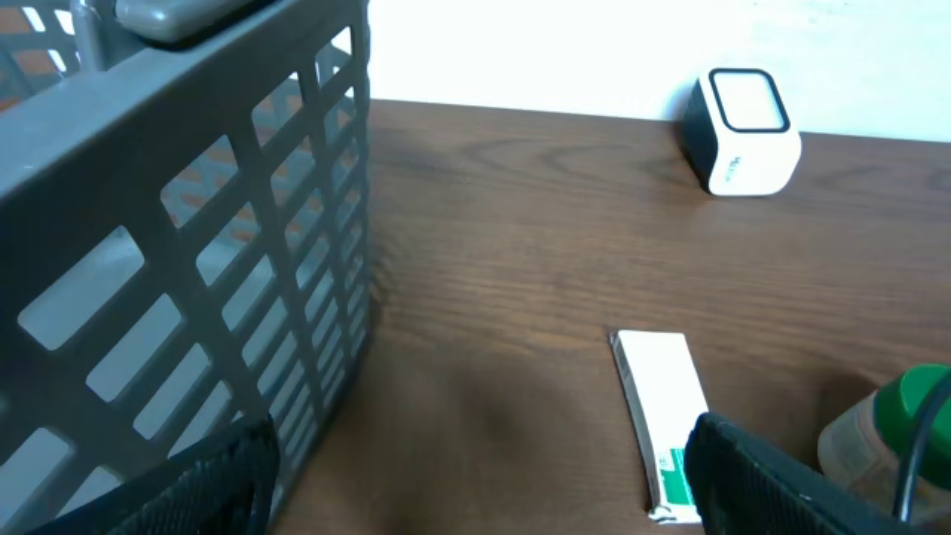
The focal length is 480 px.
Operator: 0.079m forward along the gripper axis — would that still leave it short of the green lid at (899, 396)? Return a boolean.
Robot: True
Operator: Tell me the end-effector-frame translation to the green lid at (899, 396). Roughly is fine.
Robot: Right: 23cm, down: 10cm, forward: 13cm.
